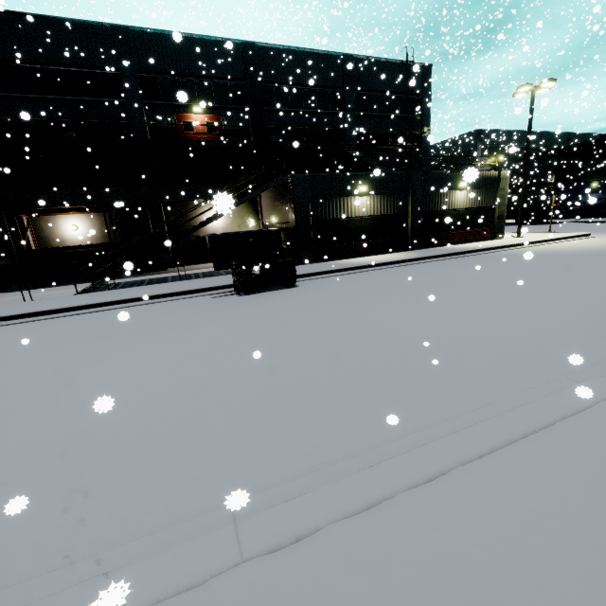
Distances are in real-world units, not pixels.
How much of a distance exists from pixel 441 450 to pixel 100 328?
9.83 metres

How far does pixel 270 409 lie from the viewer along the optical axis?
4.49 meters

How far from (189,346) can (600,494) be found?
23.0 feet

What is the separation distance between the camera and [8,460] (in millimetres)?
3863

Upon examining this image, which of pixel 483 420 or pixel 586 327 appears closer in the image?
pixel 483 420

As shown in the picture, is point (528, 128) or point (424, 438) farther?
point (528, 128)

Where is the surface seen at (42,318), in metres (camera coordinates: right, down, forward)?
(-9.28, 0.56, 10.77)

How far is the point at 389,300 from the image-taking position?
31.9 feet

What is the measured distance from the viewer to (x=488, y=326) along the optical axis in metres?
6.99

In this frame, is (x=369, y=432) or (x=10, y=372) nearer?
(x=369, y=432)

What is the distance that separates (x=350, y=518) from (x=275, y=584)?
0.73m

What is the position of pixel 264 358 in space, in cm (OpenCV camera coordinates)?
(-79, 114, 622)

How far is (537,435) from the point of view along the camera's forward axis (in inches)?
127

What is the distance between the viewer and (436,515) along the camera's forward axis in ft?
8.02

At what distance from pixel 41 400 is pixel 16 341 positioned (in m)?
4.97

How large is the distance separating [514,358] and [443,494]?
3844 millimetres

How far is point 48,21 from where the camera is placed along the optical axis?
57.8 ft

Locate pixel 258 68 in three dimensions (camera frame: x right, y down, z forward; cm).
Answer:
(-321, -1709, 2209)

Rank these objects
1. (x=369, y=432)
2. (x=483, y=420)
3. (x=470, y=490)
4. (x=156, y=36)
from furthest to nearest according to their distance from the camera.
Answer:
(x=156, y=36) > (x=369, y=432) > (x=483, y=420) > (x=470, y=490)

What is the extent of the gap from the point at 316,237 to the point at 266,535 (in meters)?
16.7

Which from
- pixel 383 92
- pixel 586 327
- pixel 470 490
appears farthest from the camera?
pixel 383 92

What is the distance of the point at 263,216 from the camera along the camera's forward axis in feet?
79.0

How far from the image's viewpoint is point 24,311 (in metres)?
11.1
